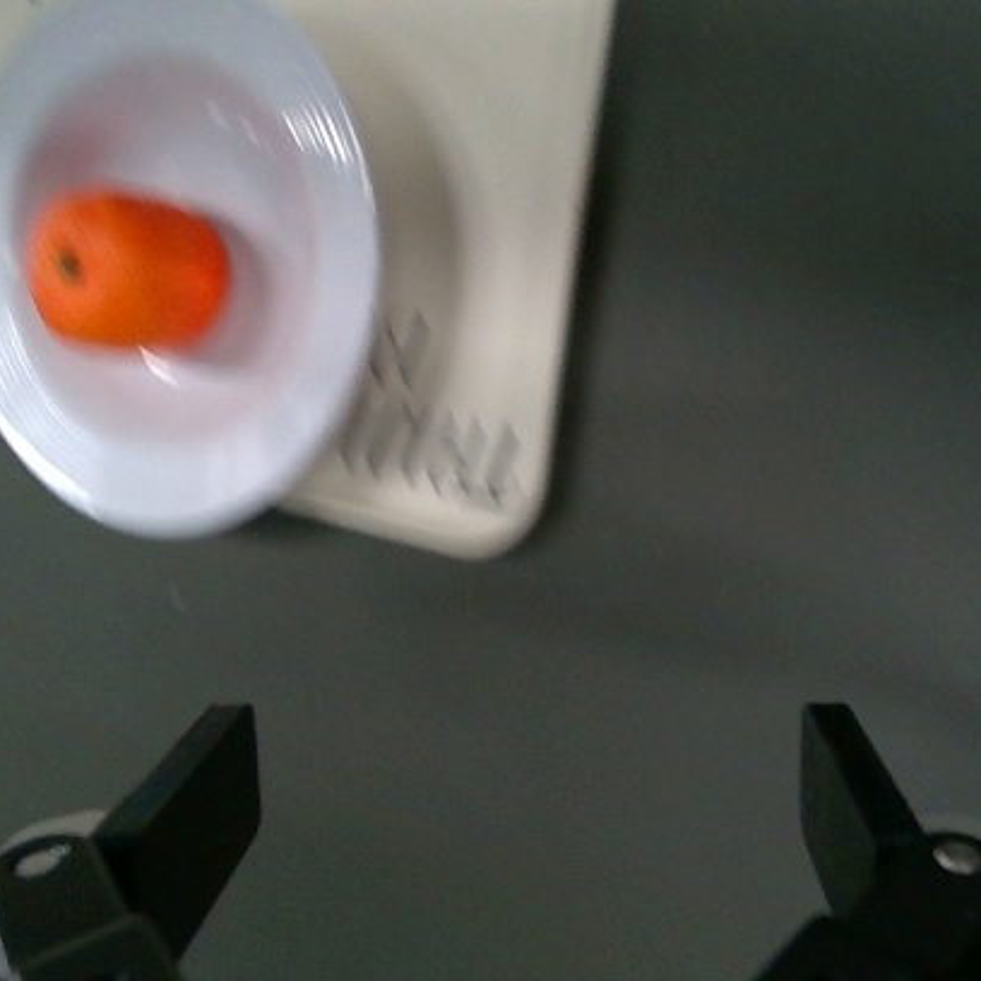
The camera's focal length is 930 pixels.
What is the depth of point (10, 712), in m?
0.469
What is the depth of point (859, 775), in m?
0.125
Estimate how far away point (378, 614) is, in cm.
38.7
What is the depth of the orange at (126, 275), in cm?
37.0
